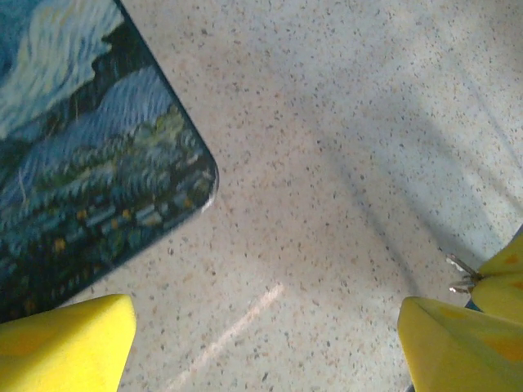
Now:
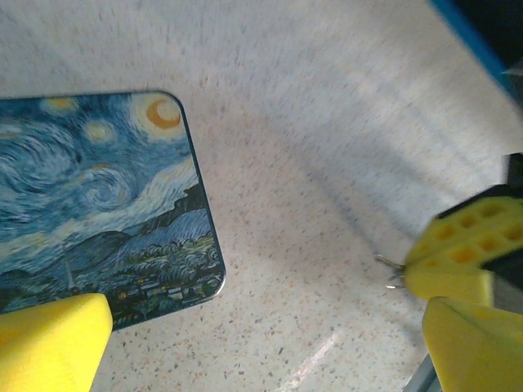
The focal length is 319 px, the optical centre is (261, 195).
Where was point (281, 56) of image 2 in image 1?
out of view
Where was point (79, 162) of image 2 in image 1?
out of view
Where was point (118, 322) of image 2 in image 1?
moved
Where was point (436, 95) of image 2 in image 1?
[483, 38]
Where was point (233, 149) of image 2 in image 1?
[216, 98]
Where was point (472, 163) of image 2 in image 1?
[505, 134]
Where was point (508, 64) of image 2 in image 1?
out of view
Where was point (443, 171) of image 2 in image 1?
[474, 143]
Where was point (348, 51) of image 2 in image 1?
out of view
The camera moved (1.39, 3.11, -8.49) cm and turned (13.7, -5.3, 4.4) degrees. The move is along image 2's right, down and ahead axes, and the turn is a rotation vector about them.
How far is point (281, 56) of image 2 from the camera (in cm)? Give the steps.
Same point in image 1: out of view, so can't triangulate
Depth by eye ~ 33.8 cm
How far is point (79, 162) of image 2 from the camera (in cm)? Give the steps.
Same point in image 1: out of view, so can't triangulate
Depth by eye ~ 16.6 cm
